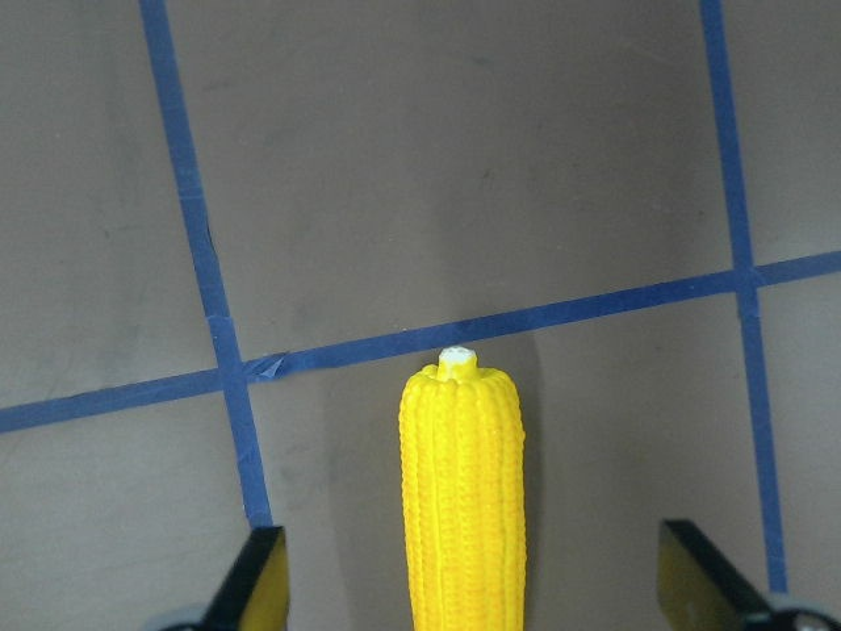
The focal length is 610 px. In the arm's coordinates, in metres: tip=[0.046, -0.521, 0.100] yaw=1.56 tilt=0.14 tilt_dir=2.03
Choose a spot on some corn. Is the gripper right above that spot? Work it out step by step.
Corn: pixel (463, 434)
Where the gripper would land: (433, 462)
Gap right in the picture: about 0.011 m
Gap up in the picture: about 0.011 m
Picture right, in the arm's axes = (cos(yaw), sin(yaw)) = (cos(1.56), sin(1.56)) = (0.011, 1.000)
Picture up, in the arm's axes = (-sin(yaw), cos(yaw)) = (-1.000, 0.011)
Move = gap right * picture right + gap up * picture up = 0.011 * (0.011, 1.000) + 0.011 * (-1.000, 0.011) = (-0.011, 0.011) m
New position = tip + move = (0.046, -0.521) + (-0.011, 0.011) = (0.035, -0.510) m
Length of the move = sqrt((-0.011)^2 + 0.011^2) = 0.016 m
Lined up (within 0.02 m)? 0.016 < 0.02, so yes
